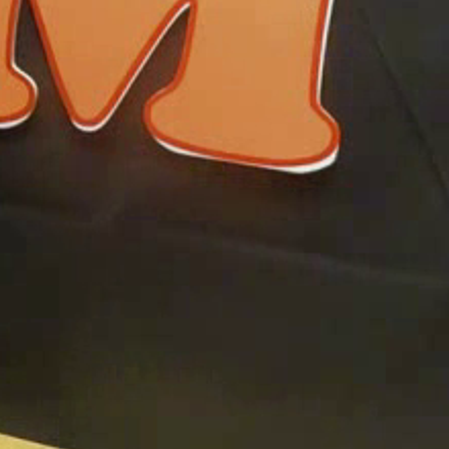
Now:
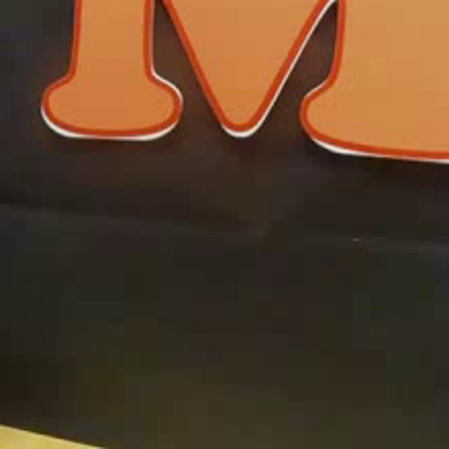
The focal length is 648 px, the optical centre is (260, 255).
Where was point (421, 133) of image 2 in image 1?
[257, 140]
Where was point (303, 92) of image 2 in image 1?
[148, 93]
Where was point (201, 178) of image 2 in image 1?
[52, 168]
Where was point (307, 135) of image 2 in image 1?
[149, 134]
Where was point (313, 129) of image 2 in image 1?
[154, 129]
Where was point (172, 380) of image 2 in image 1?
[14, 360]
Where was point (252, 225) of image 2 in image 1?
[91, 216]
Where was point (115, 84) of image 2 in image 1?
out of view
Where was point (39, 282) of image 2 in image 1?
out of view
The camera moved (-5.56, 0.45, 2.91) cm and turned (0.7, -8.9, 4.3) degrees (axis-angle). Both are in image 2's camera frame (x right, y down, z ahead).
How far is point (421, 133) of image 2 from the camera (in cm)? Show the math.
Same point in image 1: (257, 140)
Lens distortion: too large to triangulate
Depth ≈ 48.5 cm
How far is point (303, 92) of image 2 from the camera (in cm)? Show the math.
Same point in image 1: (148, 93)
Lens distortion: too large to triangulate
Depth ≈ 48.9 cm
